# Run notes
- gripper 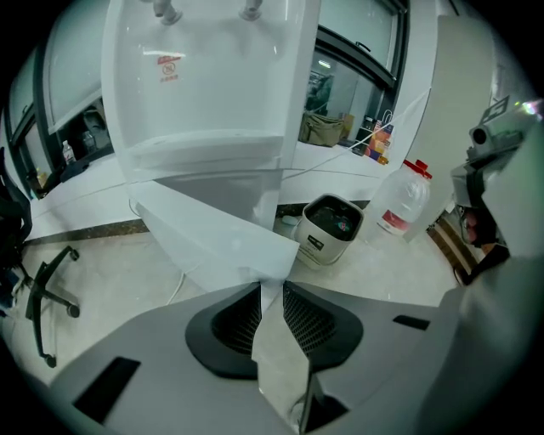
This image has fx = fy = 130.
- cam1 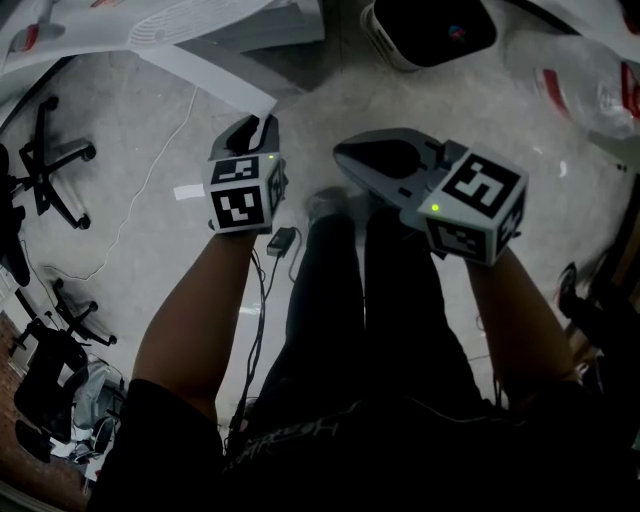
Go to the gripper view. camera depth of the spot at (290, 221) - 70.1 cm
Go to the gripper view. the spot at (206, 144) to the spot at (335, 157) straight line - 61.2 cm
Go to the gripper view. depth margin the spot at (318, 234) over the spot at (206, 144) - 24.4 cm
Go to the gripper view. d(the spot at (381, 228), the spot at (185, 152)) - 81.4 cm
